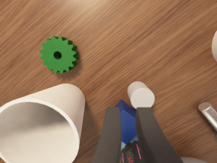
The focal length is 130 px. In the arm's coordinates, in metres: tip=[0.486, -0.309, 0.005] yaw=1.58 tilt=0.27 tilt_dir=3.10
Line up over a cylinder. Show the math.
Cylinder: at (140, 95)
Where the gripper would land: (118, 80)
Error right in the picture ≈ 0.025 m
Error up in the picture ≈ -0.009 m
Picture right, in the arm's axes = (cos(yaw), sin(yaw)) = (cos(1.58), sin(1.58)) = (-0.009, 1.000)
Picture up, in the arm's axes = (-sin(yaw), cos(yaw)) = (-1.000, -0.009)
Move = error right · picture right + error up · picture up = 0.025 · (-0.009, 1.000) + (-0.009) · (-1.000, -0.009) = (0.009, 0.025) m
New position = tip + move = (0.486, -0.309) + (0.009, 0.025) = (0.495, -0.284) m
Distance to move = √(0.009² + 0.025²) = 0.027 m
Already lined up (within 0.02 m)? 0.027 ≥ 0.02, so no
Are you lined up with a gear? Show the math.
Gear: at (54, 55)
Where the gripper would land: (118, 80)
Error right in the picture ≈ -0.082 m
Error up in the picture ≈ 0.038 m
Picture right, in the arm's axes = (cos(yaw), sin(yaw)) = (cos(1.58), sin(1.58)) = (-0.009, 1.000)
Picture up, in the arm's axes = (-sin(yaw), cos(yaw)) = (-1.000, -0.009)
Move = error right · picture right + error up · picture up = -0.082 · (-0.009, 1.000) + 0.038 · (-1.000, -0.009) = (-0.037, -0.082) m
New position = tip + move = (0.486, -0.309) + (-0.037, -0.082) = (0.449, -0.391) m
Distance to move = √((-0.037)² + (-0.082)²) = 0.090 m
Lined up (within 0.02 m)? 0.090 ≥ 0.02, so no
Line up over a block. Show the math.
Block: at (127, 121)
Where the gripper would land: (118, 80)
Error right in the picture ≈ 0.010 m
Error up in the picture ≈ -0.043 m
Picture right, in the arm's axes = (cos(yaw), sin(yaw)) = (cos(1.58), sin(1.58)) = (-0.009, 1.000)
Picture up, in the arm's axes = (-sin(yaw), cos(yaw)) = (-1.000, -0.009)
Move = error right · picture right + error up · picture up = 0.010 · (-0.009, 1.000) + (-0.043) · (-1.000, -0.009) = (0.043, 0.010) m
New position = tip + move = (0.486, -0.309) + (0.043, 0.010) = (0.529, -0.299) m
Distance to move = √(0.043² + 0.010²) = 0.044 m
Already lined up (within 0.02 m)? 0.044 ≥ 0.02, so no
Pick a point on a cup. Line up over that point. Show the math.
Cup: at (42, 126)
Where the gripper would land: (118, 80)
Error right in the picture ≈ -0.097 m
Error up in the picture ≈ -0.049 m
Picture right, in the arm's axes = (cos(yaw), sin(yaw)) = (cos(1.58), sin(1.58)) = (-0.009, 1.000)
Picture up, in the arm's axes = (-sin(yaw), cos(yaw)) = (-1.000, -0.009)
Move = error right · picture right + error up · picture up = -0.097 · (-0.009, 1.000) + (-0.049) · (-1.000, -0.009) = (0.050, -0.097) m
New position = tip + move = (0.486, -0.309) + (0.050, -0.097) = (0.536, -0.406) m
Distance to move = √(0.050² + (-0.097)²) = 0.109 m
Already lined up (within 0.02 m)? 0.109 ≥ 0.02, so no
